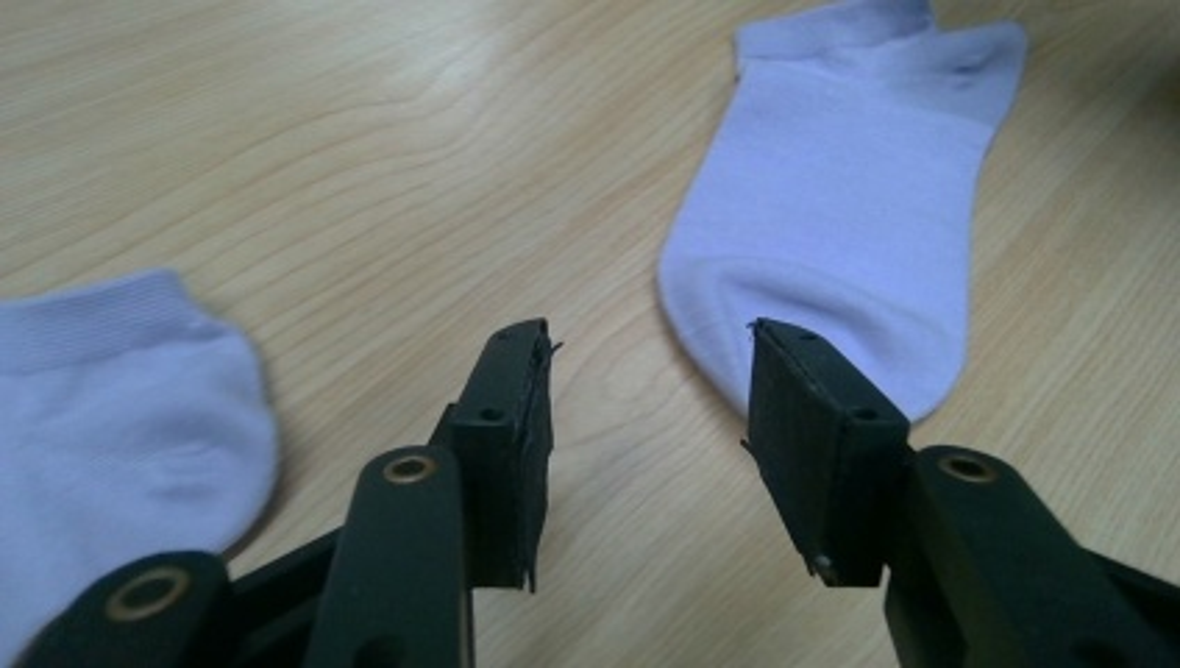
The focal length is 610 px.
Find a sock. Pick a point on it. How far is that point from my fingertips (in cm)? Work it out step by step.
Where the fingertips would meet: pixel (641, 374), depth ~ 11.4 cm
Sock: pixel (822, 235), depth ~ 17.3 cm
Forward = object depth - fingertip depth = 17.3 - 11.4 = 5.9 cm
Right of the fingertips ~ 5.7 cm
Down from the fingertips ~ -3.6 cm
Distance = sqrt(forward**2 + right**2 + down**2) = sqrt(5.9**2 + 5.7**2 + (-3.6)**2) = 9.0 cm
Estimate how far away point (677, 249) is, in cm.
16.7
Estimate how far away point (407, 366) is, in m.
0.149
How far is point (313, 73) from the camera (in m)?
0.200
